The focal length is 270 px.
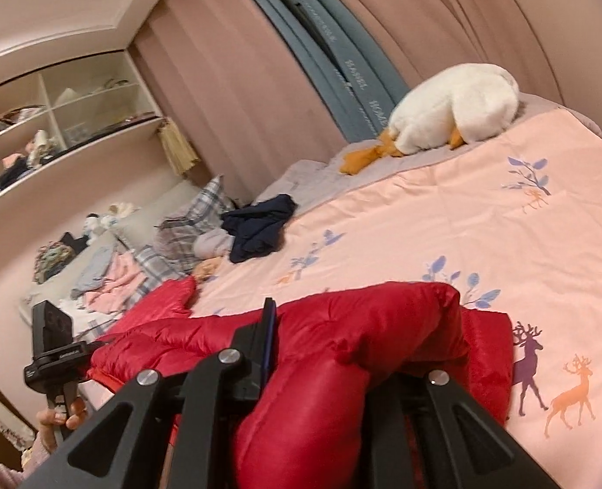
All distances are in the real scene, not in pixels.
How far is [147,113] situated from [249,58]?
3.020 ft

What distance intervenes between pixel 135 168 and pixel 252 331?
6.770 ft

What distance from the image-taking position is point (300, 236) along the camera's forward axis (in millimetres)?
915

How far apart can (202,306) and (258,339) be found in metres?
0.837

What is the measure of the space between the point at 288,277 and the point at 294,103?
115.1cm

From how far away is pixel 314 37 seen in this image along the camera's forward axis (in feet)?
3.788

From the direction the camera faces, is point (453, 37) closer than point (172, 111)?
Yes

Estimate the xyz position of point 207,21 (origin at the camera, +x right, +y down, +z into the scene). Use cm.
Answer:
(-59.4, -146.1, 121.1)

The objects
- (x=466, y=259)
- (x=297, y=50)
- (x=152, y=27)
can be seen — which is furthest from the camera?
(x=152, y=27)

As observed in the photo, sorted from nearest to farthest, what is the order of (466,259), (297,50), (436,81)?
(466,259)
(436,81)
(297,50)

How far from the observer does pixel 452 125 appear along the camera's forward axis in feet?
2.125

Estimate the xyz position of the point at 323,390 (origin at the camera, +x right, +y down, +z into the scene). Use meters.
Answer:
(0.006, 0.036, 0.058)

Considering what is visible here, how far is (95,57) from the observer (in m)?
1.254

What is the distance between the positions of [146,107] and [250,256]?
1649 mm

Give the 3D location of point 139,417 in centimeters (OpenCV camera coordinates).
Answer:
(-4.1, 4.6, 4.9)

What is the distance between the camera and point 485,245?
1.196 feet

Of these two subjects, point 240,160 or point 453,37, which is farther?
point 240,160

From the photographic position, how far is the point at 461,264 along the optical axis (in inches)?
14.66

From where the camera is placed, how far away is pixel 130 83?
5.015 feet

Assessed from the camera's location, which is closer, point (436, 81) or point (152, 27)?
point (436, 81)

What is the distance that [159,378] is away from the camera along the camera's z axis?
6.7cm

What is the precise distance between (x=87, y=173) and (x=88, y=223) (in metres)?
0.381

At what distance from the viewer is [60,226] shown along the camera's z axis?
3.830 feet
